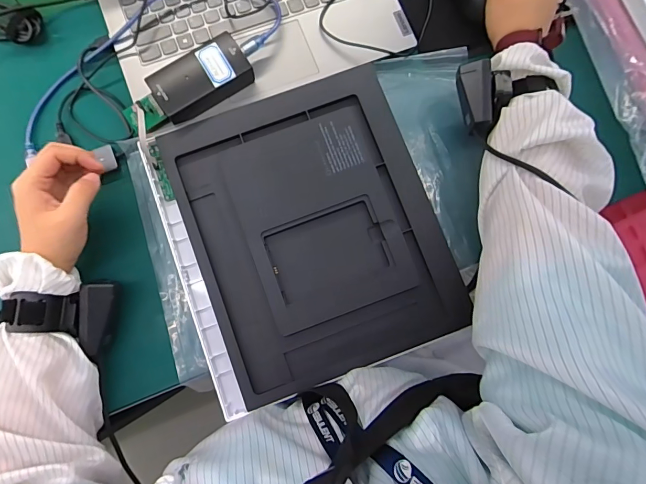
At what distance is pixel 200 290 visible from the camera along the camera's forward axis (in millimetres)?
397

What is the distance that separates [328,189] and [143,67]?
252mm

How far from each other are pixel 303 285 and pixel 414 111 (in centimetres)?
24.1

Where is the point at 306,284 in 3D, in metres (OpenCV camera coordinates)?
(-0.018, 0.045, 0.394)

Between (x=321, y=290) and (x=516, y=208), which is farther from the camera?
(x=321, y=290)

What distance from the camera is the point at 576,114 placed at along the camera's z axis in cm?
33.2

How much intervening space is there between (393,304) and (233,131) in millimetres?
251

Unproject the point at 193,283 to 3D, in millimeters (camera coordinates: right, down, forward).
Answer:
(-139, 45, 397)

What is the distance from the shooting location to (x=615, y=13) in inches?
16.97

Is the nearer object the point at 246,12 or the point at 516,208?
the point at 516,208

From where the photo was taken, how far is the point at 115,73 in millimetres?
415

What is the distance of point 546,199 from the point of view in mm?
314

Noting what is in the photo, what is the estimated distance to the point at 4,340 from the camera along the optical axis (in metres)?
0.317

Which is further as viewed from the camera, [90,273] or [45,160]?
[90,273]

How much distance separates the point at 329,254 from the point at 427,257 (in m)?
0.101

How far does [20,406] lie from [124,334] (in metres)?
0.099

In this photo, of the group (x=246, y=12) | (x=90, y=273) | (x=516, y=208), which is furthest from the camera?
(x=246, y=12)

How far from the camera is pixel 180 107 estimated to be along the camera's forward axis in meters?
0.388

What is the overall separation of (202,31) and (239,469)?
44.1 centimetres

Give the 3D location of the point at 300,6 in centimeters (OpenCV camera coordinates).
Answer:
(-2.7, -27.7, 44.2)

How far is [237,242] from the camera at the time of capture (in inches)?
15.45

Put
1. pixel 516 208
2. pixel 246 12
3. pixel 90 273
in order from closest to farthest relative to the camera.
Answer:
1. pixel 516 208
2. pixel 90 273
3. pixel 246 12

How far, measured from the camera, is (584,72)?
46.4cm
